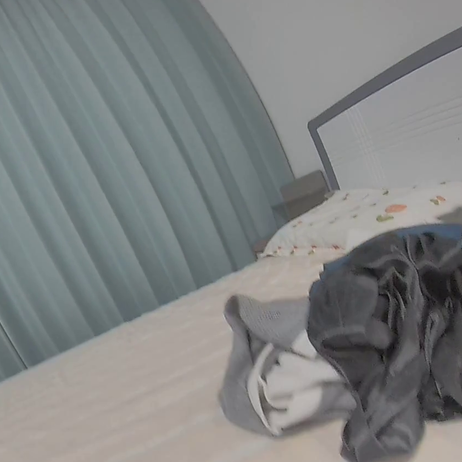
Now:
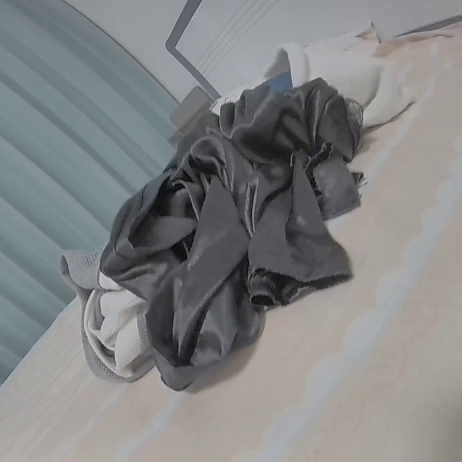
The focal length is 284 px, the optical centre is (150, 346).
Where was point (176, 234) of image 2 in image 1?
[384, 337]
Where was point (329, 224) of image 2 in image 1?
out of view
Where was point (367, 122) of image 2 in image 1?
out of view
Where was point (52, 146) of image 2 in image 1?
[169, 169]
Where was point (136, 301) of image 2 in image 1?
[335, 378]
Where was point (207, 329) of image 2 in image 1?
[399, 425]
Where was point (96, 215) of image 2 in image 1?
[183, 246]
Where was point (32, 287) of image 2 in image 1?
[96, 287]
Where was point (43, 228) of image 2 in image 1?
[130, 238]
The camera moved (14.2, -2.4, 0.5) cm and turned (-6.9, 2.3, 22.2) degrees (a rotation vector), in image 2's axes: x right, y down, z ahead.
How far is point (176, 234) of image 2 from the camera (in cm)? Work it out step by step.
Match in image 1: (384, 337)
Lens distortion: too large to triangulate
Depth ≈ 18.6 cm
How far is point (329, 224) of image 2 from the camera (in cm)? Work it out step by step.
Match in image 1: out of view, so can't triangulate
Depth ≈ 17.9 cm
